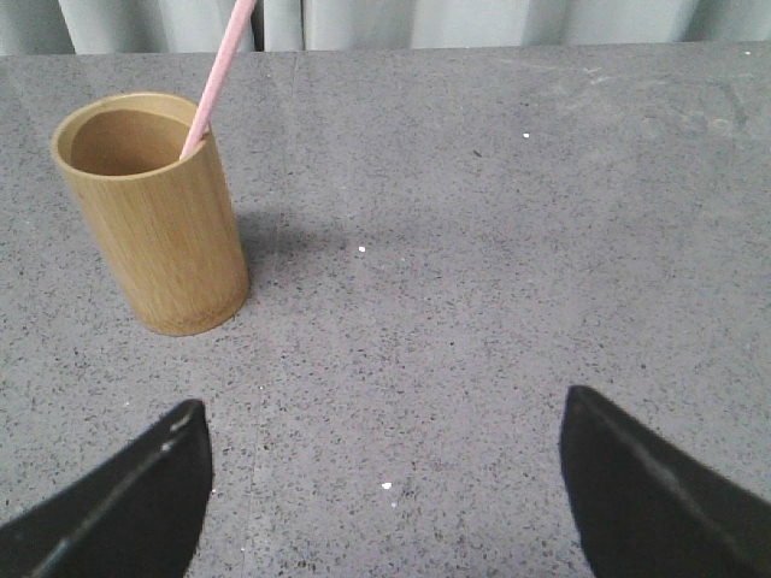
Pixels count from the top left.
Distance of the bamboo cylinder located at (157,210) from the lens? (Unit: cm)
30.3 cm or so.
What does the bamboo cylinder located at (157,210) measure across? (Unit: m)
Approximately 0.076 m.
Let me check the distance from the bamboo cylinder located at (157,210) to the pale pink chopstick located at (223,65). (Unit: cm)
Approximately 8.0 cm.
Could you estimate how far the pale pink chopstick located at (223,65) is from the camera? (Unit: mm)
I'd say 277 mm.
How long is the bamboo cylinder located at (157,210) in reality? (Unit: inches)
I'd put the bamboo cylinder located at (157,210) at 5.8 in.
